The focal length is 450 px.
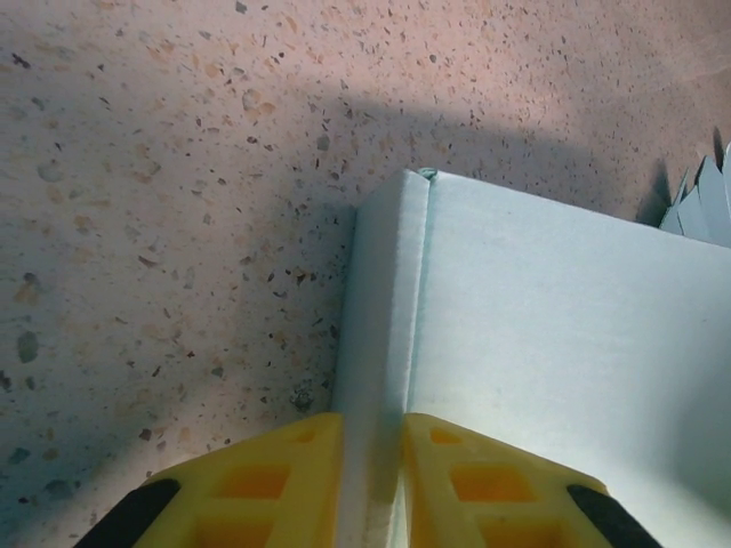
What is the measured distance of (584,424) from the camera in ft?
0.510

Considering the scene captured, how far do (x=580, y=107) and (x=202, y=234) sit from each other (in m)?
0.219

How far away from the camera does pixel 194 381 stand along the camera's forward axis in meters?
0.103

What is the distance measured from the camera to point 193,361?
0.337 feet

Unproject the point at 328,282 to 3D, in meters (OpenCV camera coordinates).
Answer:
(-0.011, 0.003, 0.128)

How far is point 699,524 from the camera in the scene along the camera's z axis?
0.176m

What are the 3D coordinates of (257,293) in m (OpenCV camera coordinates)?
(-0.028, 0.005, 0.114)

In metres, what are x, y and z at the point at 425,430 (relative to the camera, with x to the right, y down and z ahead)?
(0.011, 0.029, 0.081)

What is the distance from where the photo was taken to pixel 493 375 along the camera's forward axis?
13.7 centimetres

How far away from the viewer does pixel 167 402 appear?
0.099 meters

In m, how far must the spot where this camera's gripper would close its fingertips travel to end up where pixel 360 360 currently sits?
0.024

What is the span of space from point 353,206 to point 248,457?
0.082 metres

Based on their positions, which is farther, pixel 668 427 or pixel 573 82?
pixel 573 82

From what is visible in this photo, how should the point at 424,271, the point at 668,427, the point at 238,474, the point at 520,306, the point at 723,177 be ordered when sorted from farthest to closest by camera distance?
the point at 723,177
the point at 668,427
the point at 520,306
the point at 424,271
the point at 238,474

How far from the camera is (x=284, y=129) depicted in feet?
0.392

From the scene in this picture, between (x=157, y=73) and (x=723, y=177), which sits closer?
(x=157, y=73)

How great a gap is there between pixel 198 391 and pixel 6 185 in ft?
0.184

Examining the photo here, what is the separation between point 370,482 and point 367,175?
8.7 cm

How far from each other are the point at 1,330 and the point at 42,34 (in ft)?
0.187

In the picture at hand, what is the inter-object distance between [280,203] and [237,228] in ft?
0.047

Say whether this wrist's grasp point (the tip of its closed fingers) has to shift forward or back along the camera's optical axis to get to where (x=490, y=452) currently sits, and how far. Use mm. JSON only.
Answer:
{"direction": "back", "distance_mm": 21}

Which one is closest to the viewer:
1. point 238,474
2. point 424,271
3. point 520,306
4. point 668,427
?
point 238,474

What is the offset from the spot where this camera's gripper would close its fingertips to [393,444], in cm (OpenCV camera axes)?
(0.5, 0.3, 0.5)

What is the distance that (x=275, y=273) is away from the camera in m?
0.117

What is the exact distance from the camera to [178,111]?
10.1 cm

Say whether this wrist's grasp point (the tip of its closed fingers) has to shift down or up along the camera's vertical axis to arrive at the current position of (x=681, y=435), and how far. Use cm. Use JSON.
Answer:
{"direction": "down", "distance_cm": 3.1}

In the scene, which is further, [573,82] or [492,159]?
[573,82]
